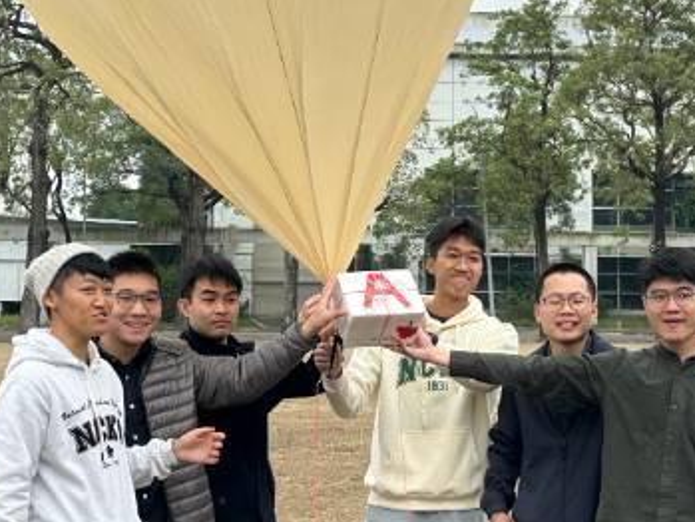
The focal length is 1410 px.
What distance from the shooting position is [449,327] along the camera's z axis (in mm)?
4684

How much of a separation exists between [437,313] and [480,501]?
0.64 m

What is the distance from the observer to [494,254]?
44593 mm

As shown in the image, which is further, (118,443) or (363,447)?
(363,447)

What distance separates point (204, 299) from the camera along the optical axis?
4589 mm

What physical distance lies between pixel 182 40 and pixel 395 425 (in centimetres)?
142

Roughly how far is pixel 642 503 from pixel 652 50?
2751 centimetres

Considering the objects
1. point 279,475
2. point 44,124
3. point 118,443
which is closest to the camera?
point 118,443

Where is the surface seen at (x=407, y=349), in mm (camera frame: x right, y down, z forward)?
(180, 264, 4241)

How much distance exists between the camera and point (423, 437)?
463cm

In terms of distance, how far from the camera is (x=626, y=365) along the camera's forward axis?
4212 millimetres

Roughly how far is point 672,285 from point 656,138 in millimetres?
27678

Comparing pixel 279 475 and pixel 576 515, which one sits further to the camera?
pixel 279 475

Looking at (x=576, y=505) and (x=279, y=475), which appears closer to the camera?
(x=576, y=505)

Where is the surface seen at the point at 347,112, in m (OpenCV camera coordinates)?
(0.00, -0.49, 4.61)

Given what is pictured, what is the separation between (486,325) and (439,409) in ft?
1.04

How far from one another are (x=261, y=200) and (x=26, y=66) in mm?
25618

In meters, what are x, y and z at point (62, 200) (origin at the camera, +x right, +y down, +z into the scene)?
(-8.04, -1.73, 40.07)

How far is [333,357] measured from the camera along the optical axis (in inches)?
171

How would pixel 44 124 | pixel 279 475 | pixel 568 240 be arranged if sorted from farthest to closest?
pixel 568 240
pixel 44 124
pixel 279 475

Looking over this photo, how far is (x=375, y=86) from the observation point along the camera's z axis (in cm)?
468

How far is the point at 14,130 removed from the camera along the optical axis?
3075cm

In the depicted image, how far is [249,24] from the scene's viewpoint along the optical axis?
4.45 m
